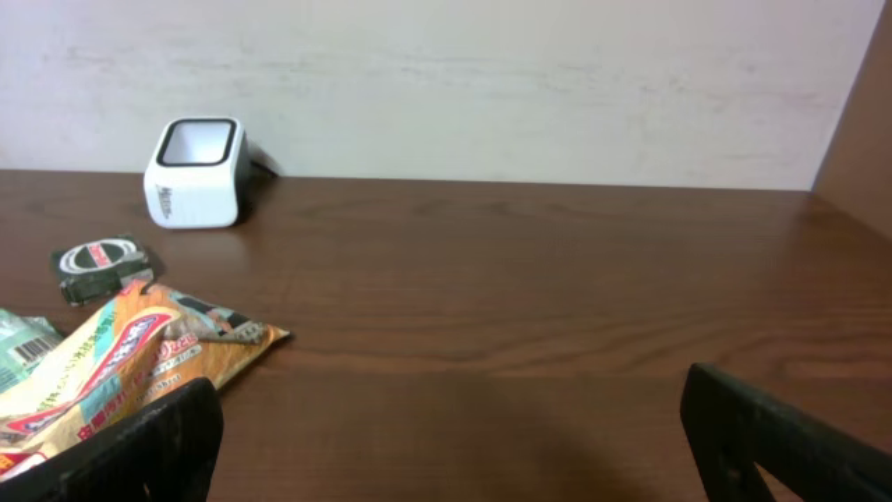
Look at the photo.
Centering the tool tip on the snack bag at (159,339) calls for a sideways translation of seven inches to the left.
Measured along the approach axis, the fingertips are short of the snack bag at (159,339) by six inches.
